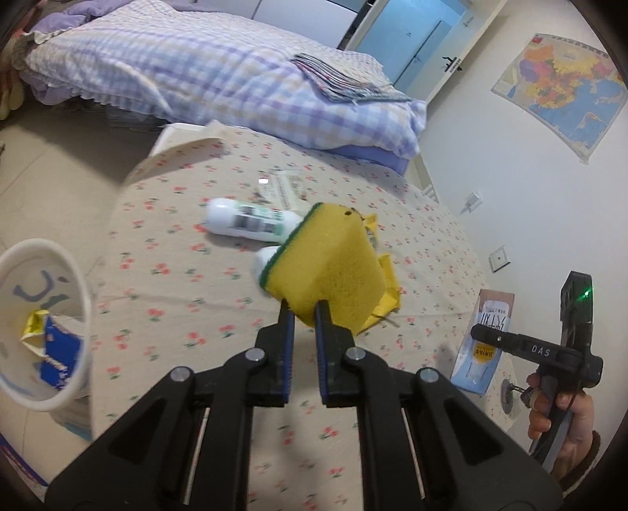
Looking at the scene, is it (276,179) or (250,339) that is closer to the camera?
(250,339)

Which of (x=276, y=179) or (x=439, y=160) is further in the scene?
(x=439, y=160)

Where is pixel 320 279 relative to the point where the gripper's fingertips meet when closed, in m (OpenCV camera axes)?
(0.009, -0.017, 0.007)

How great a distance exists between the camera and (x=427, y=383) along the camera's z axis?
0.200ft

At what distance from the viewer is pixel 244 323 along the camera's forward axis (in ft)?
0.683

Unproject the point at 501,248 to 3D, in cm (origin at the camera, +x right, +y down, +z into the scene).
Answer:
(80.3, 0.1, 74.9)

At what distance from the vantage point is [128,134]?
658 mm

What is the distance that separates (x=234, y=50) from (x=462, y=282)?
686 millimetres

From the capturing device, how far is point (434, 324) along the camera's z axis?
0.319 m

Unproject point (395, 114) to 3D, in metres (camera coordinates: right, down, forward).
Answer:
(0.165, -0.243, 0.373)

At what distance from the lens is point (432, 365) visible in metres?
0.271

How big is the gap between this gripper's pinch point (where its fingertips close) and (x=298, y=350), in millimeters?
105

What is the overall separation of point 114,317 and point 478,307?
0.373m

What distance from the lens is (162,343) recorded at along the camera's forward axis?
166 mm

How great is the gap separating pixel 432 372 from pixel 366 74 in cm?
70.2

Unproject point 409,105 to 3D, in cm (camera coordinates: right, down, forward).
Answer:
(22.1, -29.8, 41.1)

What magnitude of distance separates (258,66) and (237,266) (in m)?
0.405

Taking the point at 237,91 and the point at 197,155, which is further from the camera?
the point at 237,91

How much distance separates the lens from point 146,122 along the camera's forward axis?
26.10 inches

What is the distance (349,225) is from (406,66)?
4.333m

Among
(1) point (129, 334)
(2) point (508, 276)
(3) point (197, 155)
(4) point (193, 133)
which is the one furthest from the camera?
(2) point (508, 276)

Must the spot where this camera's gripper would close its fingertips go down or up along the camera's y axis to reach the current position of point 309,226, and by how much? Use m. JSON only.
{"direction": "up", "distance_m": 0.049}

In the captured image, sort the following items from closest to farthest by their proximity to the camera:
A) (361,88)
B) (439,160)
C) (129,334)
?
1. (129,334)
2. (361,88)
3. (439,160)

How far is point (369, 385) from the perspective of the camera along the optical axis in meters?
0.063

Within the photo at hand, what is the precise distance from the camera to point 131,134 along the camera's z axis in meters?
0.661

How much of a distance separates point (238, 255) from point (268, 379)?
0.187 m

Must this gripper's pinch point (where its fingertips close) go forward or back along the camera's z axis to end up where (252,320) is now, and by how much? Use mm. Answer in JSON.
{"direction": "forward", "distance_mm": 82}
